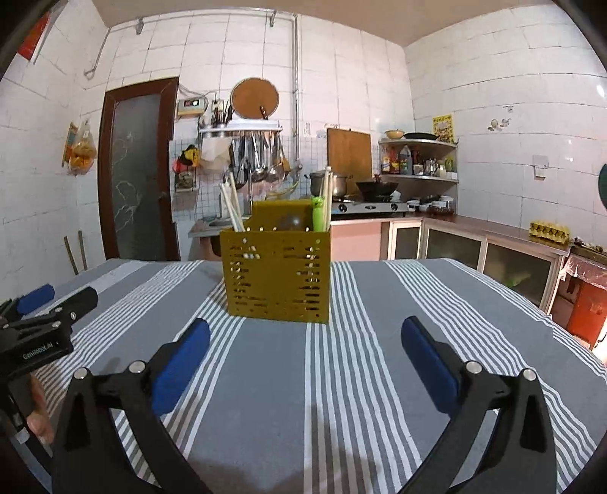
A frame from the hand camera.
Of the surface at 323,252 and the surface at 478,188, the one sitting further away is the surface at 478,188.
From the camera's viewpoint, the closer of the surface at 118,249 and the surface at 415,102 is the surface at 118,249.
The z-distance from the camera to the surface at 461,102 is 5 feet.
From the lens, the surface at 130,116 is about 4 feet away.
